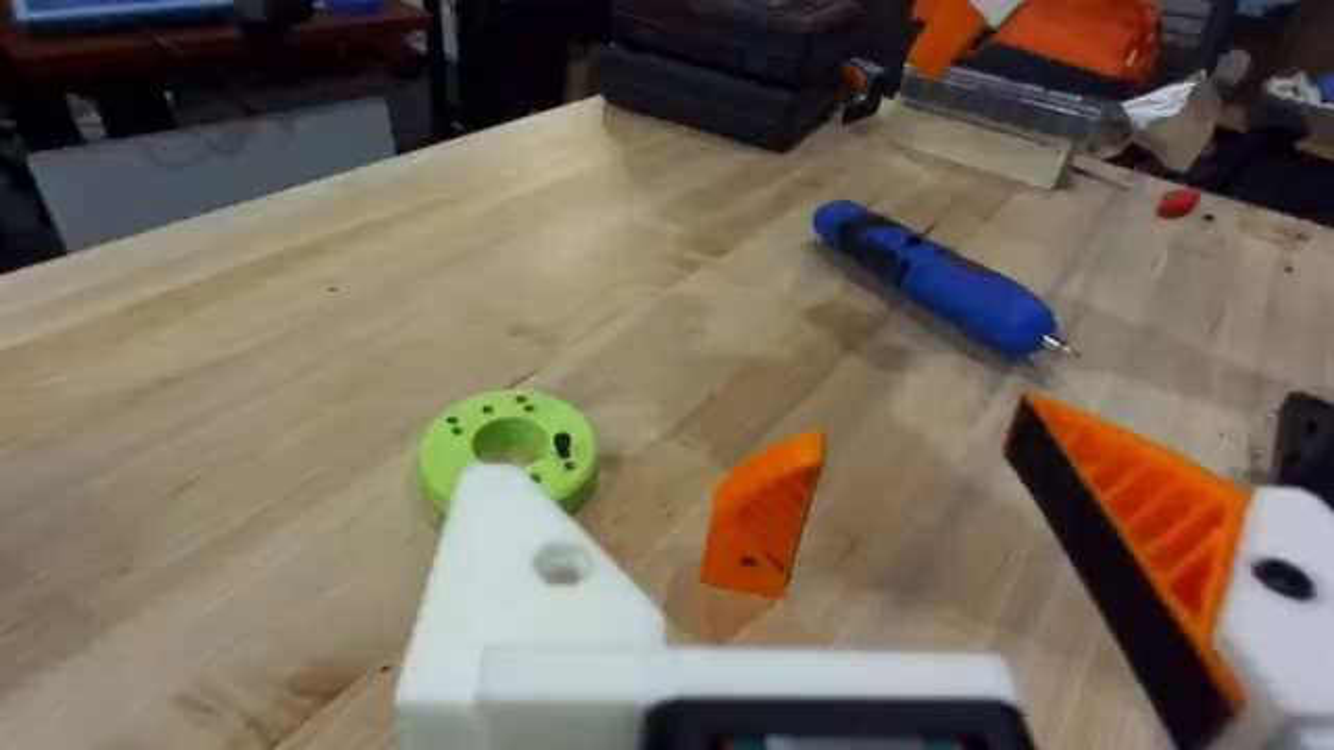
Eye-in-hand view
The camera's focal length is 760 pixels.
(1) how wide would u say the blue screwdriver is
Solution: 4.4 centimeters
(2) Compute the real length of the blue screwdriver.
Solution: 21.9 centimeters
